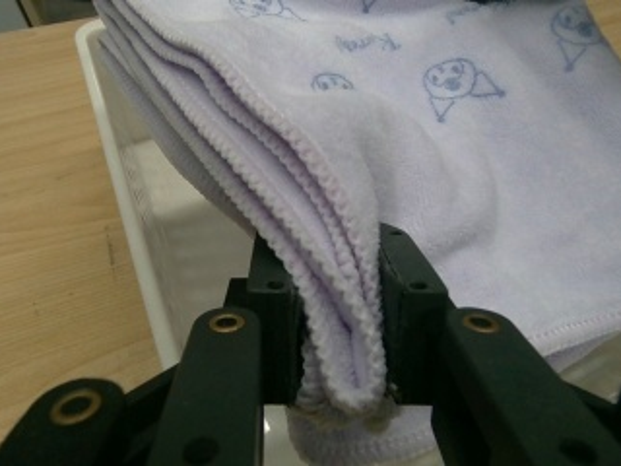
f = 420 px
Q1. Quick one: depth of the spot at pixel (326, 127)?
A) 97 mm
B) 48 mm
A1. A

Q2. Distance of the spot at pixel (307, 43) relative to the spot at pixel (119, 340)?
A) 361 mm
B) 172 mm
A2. B

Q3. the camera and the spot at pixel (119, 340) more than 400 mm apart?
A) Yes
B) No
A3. B

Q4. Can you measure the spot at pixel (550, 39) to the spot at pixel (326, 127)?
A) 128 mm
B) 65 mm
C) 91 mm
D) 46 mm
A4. A

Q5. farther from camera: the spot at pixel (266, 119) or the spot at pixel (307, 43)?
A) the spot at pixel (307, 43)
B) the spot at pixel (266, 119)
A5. A

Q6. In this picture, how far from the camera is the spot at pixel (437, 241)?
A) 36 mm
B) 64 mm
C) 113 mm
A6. C

